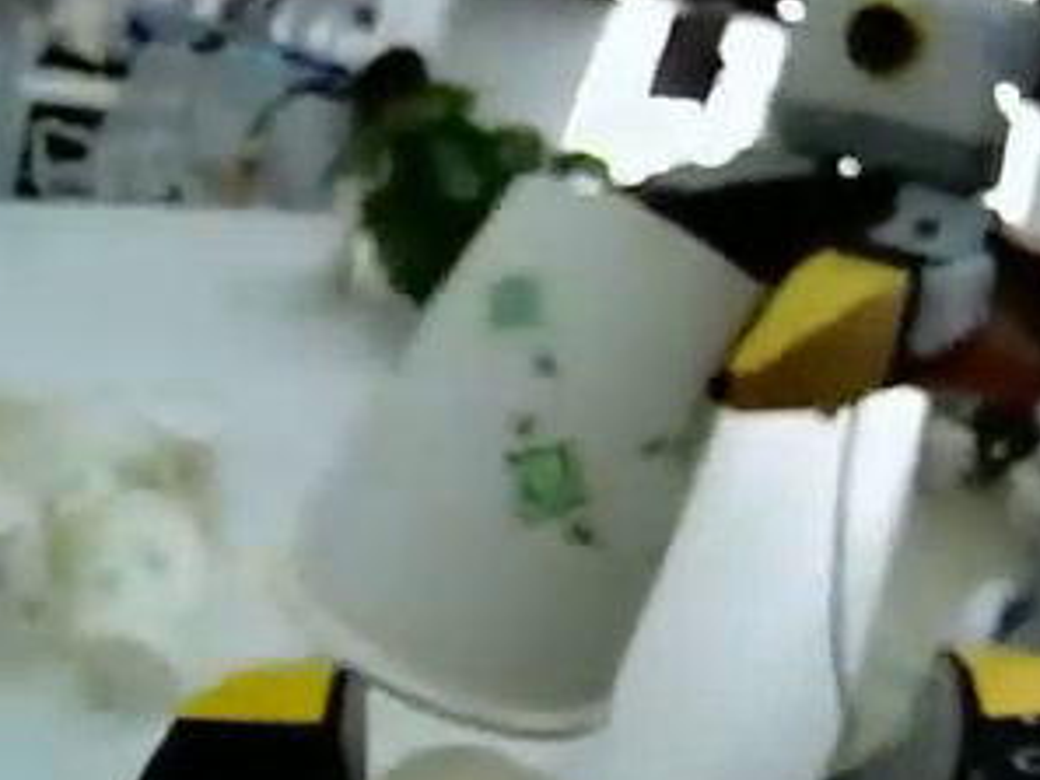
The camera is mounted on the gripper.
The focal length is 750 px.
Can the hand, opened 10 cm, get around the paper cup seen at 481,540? Yep.
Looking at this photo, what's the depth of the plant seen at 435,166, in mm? Approx. 765 mm.
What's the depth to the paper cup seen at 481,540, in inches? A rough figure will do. Approx. 4 in.
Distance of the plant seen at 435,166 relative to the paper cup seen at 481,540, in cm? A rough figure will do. Approx. 72 cm.
